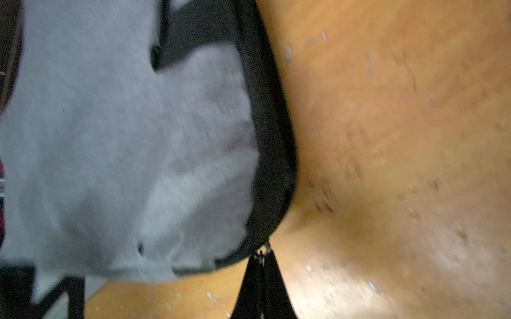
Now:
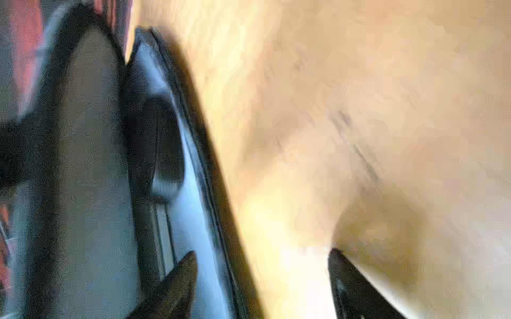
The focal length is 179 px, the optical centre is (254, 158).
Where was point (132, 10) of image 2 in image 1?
out of view
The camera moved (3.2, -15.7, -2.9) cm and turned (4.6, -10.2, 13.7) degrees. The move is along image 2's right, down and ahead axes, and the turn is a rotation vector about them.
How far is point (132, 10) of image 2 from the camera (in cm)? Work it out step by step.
Match in image 1: out of view, so can't triangulate
Depth ≈ 23.9 cm
